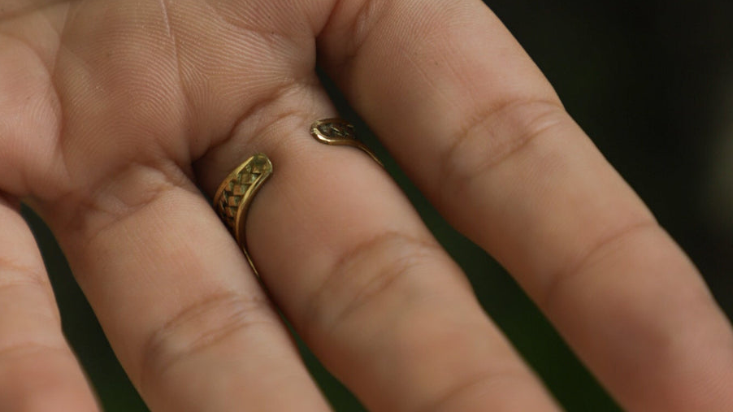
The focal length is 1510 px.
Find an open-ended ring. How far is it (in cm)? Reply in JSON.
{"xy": [262, 170], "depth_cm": 18.0}
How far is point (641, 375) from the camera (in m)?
0.154
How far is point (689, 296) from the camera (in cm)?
15.6
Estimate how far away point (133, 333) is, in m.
0.169
